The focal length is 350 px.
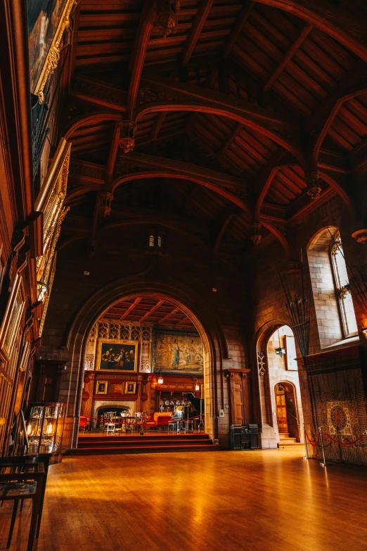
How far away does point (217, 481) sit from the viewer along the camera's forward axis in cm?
603

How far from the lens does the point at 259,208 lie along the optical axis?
1123 cm

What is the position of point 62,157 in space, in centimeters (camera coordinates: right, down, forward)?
(-182, -178, 535)

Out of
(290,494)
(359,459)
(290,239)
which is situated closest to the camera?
(290,494)

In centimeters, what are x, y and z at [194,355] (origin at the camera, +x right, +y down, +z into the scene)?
(65, 479, 2119)

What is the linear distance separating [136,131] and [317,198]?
18.9ft

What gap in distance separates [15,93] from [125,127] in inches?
225

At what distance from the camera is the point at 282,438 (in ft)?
51.2

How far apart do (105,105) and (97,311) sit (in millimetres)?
6913

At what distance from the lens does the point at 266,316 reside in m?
13.0

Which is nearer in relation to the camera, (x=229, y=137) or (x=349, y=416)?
(x=349, y=416)

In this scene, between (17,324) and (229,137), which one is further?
(229,137)

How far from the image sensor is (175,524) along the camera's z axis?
11.8 feet

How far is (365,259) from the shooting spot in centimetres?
894

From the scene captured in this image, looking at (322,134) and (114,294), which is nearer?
(322,134)

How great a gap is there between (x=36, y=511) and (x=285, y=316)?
10.4 meters

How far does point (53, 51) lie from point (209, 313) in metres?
11.3

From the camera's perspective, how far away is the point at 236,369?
43.1ft

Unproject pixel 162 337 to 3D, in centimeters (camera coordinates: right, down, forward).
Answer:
(-127, 365, 2091)

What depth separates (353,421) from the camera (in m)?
8.54

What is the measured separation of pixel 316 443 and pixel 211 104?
337 inches

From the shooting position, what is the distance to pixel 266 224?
11.8 meters

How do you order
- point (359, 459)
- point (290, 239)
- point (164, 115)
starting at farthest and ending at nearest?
point (290, 239), point (164, 115), point (359, 459)
